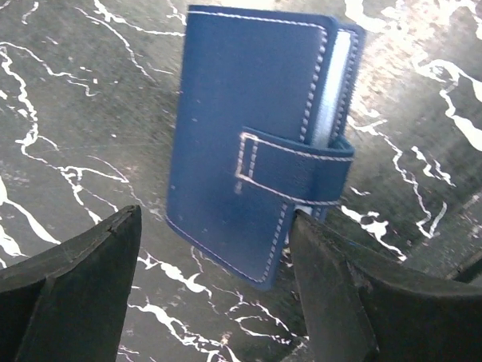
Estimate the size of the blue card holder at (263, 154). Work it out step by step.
Physical size ≈ 10.3 cm
Edges: (248, 282), (278, 12)
Size in pixels = √((278 − 248)² + (282 − 12)²) = 272 px
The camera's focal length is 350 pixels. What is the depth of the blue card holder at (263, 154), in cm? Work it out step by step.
Depth = focal length × physical size / size in pixels = 350 × 10.3 / 272 = 13.3 cm
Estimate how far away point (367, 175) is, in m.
0.172
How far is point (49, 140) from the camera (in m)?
0.194
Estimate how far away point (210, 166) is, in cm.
14.7
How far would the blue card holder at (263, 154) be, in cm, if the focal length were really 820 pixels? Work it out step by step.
Depth = focal length × physical size / size in pixels = 820 × 10.3 / 272 = 31.1 cm
